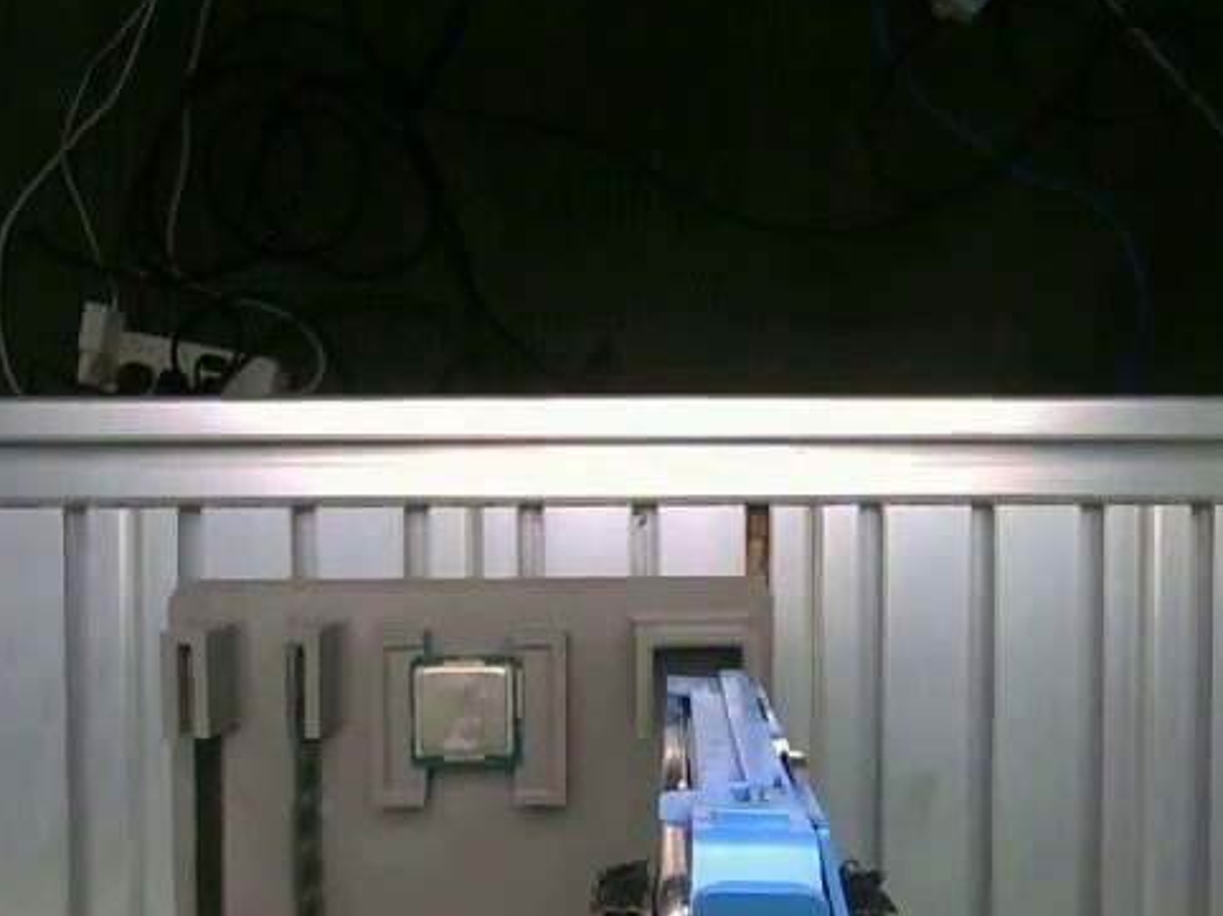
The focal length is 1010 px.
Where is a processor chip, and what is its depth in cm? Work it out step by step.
Location: (468, 724)
Opposite edges: (464, 658), (464, 765)
Apparent span = 765 - 658 = 107 px
Real span ≈ 3.5 cm
Distance from the camera = focal length · real span / apparent span = 1010 · 3.5 / 107 = 33.0 cm
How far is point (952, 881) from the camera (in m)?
0.356
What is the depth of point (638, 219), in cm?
116.6
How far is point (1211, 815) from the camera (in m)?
0.358
